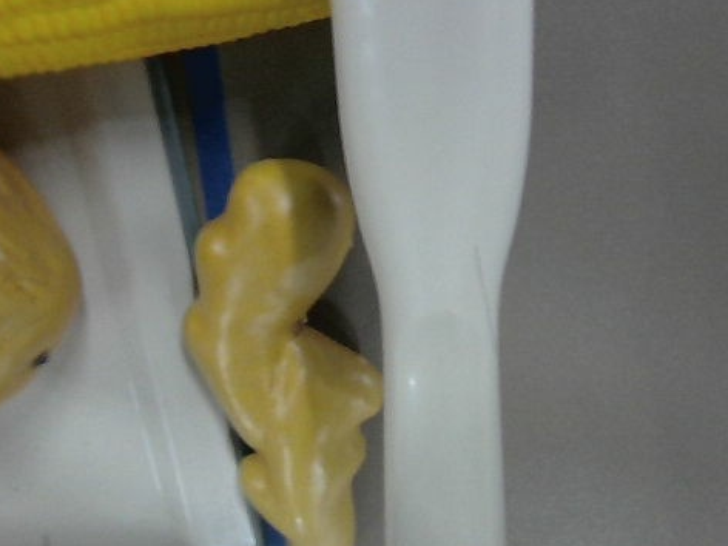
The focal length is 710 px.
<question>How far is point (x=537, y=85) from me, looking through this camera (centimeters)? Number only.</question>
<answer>21.8</answer>
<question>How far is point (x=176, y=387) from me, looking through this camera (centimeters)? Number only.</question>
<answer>22.7</answer>
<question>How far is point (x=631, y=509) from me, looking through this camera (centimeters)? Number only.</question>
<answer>24.7</answer>
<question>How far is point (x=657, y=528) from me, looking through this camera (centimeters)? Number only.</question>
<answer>24.9</answer>
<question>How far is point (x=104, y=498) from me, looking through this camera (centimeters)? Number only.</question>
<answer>23.6</answer>
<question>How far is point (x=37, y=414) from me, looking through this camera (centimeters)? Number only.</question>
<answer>23.0</answer>
